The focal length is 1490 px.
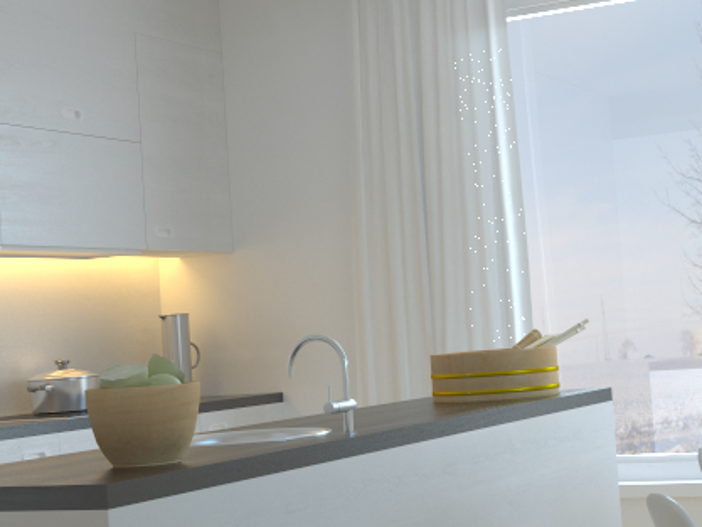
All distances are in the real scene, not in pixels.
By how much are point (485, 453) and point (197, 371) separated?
2.98 metres

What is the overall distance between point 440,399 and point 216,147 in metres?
2.34

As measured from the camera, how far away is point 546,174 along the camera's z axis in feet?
18.9

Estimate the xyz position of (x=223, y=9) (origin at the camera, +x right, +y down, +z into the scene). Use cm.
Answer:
(-54, -109, 641)

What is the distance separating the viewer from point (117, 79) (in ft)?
18.9

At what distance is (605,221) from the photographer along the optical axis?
5.66 meters

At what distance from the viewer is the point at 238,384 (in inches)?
250

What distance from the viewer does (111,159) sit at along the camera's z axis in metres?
5.70

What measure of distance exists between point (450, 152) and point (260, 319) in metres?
1.13

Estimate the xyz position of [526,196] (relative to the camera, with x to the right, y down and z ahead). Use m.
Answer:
(0.69, -0.26, 5.82)

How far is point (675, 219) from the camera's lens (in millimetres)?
5517

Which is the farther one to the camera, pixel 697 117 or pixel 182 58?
pixel 182 58

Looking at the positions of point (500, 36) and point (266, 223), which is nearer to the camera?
point (500, 36)

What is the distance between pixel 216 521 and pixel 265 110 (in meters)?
3.84

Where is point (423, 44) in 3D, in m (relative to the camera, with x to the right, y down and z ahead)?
(0.29, -0.86, 5.85)

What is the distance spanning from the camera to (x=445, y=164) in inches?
228

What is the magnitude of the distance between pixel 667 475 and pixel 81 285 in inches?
96.1

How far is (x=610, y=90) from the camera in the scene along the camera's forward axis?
18.5 ft

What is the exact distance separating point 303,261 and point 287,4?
1081mm

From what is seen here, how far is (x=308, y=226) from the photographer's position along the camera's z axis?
619 centimetres

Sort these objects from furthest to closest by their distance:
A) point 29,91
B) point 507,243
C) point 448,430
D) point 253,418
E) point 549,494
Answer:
point 253,418 > point 507,243 > point 29,91 > point 549,494 > point 448,430

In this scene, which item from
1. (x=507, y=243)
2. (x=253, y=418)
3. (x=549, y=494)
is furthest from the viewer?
(x=253, y=418)

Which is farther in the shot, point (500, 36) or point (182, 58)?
point (182, 58)
